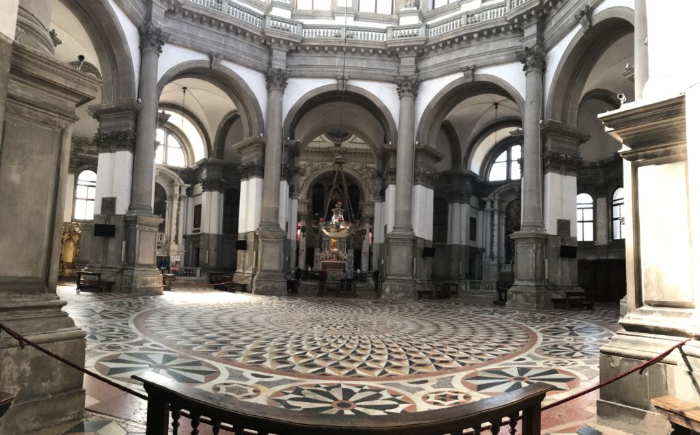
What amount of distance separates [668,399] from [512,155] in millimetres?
24493

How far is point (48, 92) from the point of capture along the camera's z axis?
364 cm

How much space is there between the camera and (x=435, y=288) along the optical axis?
16703mm

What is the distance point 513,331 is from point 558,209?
257 inches

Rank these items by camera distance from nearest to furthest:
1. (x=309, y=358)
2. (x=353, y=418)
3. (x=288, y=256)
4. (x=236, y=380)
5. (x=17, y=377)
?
1. (x=353, y=418)
2. (x=17, y=377)
3. (x=236, y=380)
4. (x=309, y=358)
5. (x=288, y=256)

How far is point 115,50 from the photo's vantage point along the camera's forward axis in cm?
1323

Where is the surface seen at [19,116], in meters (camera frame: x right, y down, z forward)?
(-2.56, -0.78, 3.48)

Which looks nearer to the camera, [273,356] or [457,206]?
[273,356]

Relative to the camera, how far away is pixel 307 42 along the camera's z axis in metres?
17.0

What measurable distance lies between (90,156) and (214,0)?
1075 centimetres

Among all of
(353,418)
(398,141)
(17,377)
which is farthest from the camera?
(398,141)

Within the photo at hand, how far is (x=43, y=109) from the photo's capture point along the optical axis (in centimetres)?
360

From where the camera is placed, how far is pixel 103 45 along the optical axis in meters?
13.1

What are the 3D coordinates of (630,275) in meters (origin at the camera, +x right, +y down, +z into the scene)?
(2.46, 0.51, 3.93)

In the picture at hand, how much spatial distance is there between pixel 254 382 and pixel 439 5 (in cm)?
1719

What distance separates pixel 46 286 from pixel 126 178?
1107 centimetres

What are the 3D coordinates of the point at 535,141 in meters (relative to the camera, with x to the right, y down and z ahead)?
(5.71, -2.33, 13.83)

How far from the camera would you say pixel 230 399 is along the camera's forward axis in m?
2.23

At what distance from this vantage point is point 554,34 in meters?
13.5

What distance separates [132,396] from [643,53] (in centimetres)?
593

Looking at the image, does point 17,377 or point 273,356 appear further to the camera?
point 273,356

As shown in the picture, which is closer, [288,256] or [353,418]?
[353,418]

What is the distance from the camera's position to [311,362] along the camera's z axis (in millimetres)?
5621
